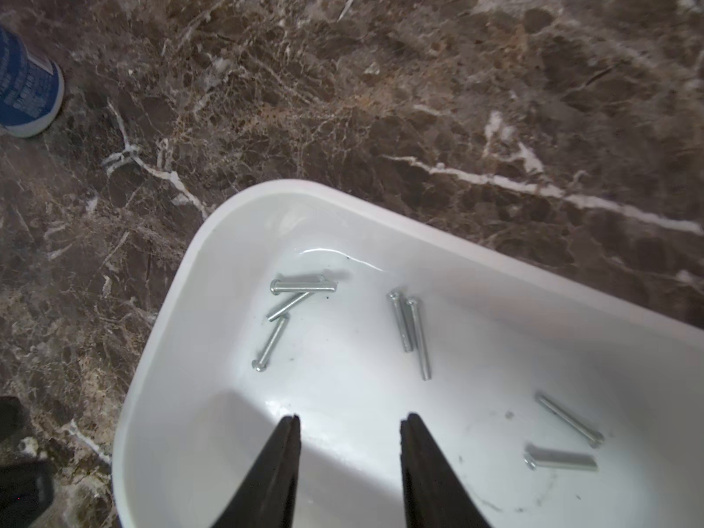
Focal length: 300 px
Between the surface at column 669, row 329 and the surface at column 7, row 339, the one closer to the camera is the surface at column 669, row 329.
Along the camera's viewing axis, the surface at column 624, row 296 is 16.2 cm out.
Looking through the camera, the surface at column 118, row 33 is about 23.2 cm away.
Measured point to point, the surface at column 118, row 33 and the surface at column 624, row 296 are 38.9 cm apart.
The distance between the lens and the surface at column 416, row 276 is 17.2 cm.
The picture puts the surface at column 501, row 20 at a depth of 18.9 cm.
